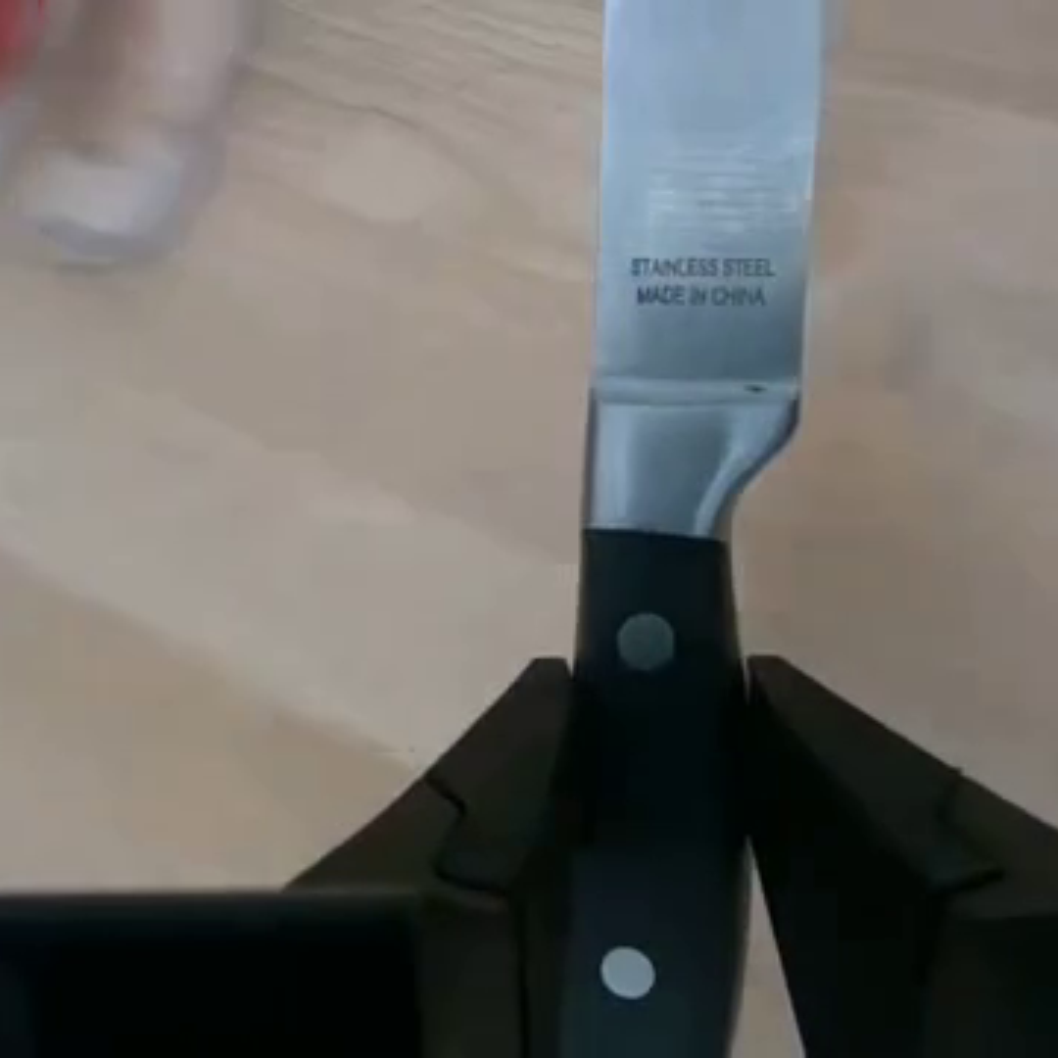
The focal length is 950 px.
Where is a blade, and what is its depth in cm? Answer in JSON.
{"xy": [715, 60], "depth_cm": 9.7}
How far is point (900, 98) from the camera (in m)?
0.15
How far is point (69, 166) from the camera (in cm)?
20.8
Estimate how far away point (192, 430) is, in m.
0.20
